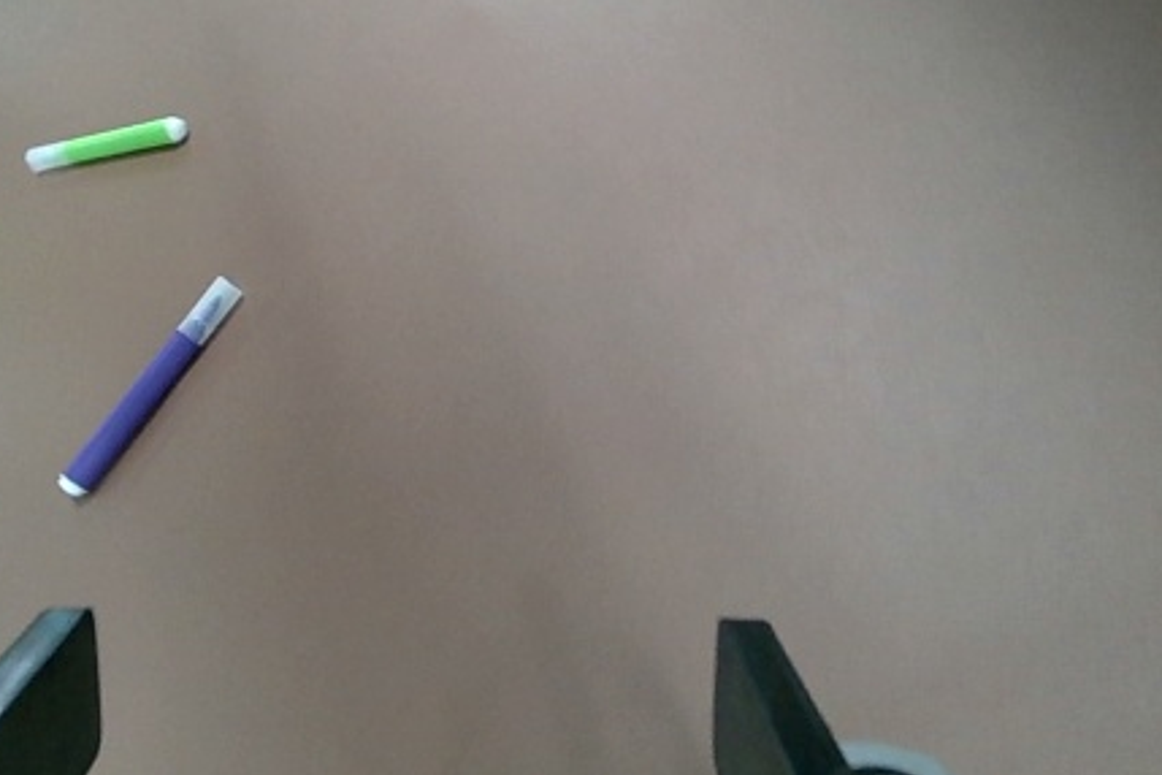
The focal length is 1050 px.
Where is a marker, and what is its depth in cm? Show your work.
Pixel: (188, 342)
Edge pixels: (68, 495), (231, 285)
Span in pixels = sqrt((231 - 68)^2 + (495 - 285)^2) = 266 px
Actual span ≈ 13.1 cm
Depth = focal length * actual span / span in pixels = 1050 * 13.1 / 266 = 51.7 cm
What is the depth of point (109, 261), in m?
0.616
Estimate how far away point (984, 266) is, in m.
0.379
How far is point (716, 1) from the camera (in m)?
0.503
